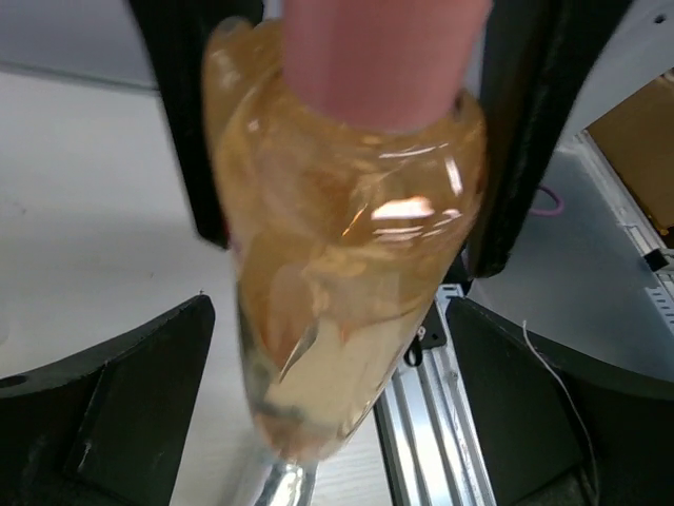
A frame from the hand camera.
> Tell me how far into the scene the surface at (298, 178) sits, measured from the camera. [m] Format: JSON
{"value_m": 0.067}
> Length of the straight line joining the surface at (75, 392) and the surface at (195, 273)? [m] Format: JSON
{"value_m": 0.320}
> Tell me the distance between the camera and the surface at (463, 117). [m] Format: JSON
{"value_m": 0.074}
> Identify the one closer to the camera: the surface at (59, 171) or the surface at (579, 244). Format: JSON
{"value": "surface at (59, 171)"}
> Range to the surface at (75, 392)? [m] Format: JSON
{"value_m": 0.069}
